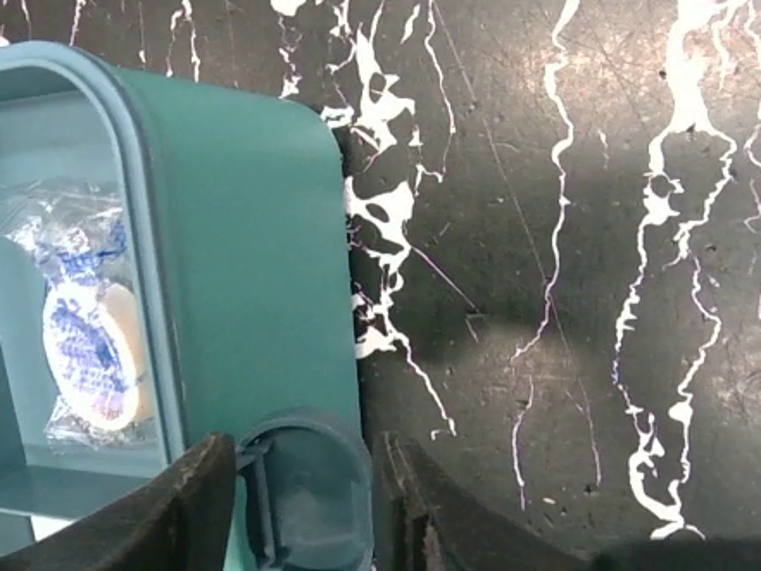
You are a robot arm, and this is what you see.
The latch near (304, 525) is located 41 millimeters from the end effector's fingertips.
To reach the medicine kit near (244, 292), the hand has to go left.
The left/right displacement of the small packet near (94, 335) relative to the tool tip is 48 millimeters to the left.
